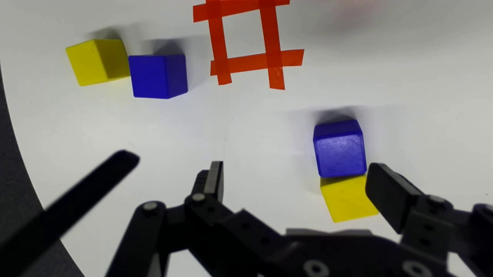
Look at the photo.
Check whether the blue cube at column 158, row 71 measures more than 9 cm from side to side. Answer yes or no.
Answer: No
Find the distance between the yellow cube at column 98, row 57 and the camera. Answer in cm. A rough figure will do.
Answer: 32
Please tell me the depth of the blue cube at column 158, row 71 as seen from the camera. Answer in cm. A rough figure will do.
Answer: 31
